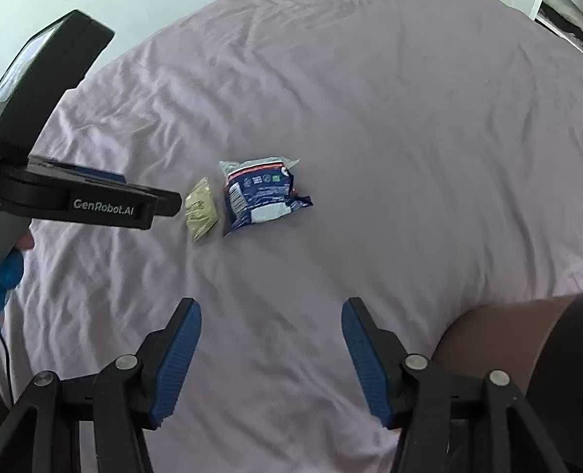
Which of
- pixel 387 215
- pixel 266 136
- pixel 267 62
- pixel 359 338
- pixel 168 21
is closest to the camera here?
pixel 359 338

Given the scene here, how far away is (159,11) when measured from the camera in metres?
0.913

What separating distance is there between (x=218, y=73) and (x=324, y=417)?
1.406 ft

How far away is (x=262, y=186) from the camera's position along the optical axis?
0.877ft

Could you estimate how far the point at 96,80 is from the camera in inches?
15.46

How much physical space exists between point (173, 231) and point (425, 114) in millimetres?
323

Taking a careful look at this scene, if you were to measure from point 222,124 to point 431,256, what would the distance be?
0.271 metres

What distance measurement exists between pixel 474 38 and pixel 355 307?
1.993ft

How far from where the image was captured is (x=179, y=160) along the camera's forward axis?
0.312 meters

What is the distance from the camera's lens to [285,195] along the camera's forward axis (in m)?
0.274

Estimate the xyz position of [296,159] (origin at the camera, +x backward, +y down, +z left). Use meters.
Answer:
(-0.308, -0.081, -0.006)

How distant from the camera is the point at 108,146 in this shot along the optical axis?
0.326 metres

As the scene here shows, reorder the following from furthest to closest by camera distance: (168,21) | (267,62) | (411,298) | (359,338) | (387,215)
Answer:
(168,21) → (267,62) → (387,215) → (411,298) → (359,338)

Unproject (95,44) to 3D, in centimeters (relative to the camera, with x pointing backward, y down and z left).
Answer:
(-9.9, -9.2, 9.3)

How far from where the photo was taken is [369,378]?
0.271 feet

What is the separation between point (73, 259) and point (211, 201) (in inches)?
6.84

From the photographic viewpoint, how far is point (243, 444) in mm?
205

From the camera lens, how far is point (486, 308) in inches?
9.13

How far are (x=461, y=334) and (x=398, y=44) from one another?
0.426 m

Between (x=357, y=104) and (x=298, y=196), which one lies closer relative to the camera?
(x=298, y=196)

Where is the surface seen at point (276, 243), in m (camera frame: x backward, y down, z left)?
(-0.274, 0.007, 0.013)

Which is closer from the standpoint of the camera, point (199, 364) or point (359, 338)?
point (359, 338)

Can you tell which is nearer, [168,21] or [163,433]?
[163,433]
